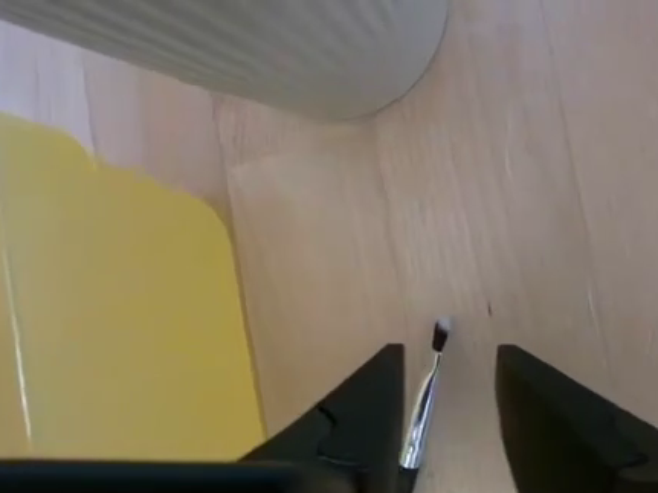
### Relative distance to fingertips: is the thin brush at <426, 400> or the yellow tray at <95, 306> closer?
A. the yellow tray
B. the thin brush
B. the thin brush

### Which direction and how far sideways to align the fingertips with the ribbed grey cup at <248, 45>?
A. left: 33 mm
B. right: 33 mm
A. left: 33 mm

### wrist view, how much up or down to line the jaws with the ribbed grey cup at <248, 45>?
A. up: 63 mm
B. down: 63 mm
A. up: 63 mm

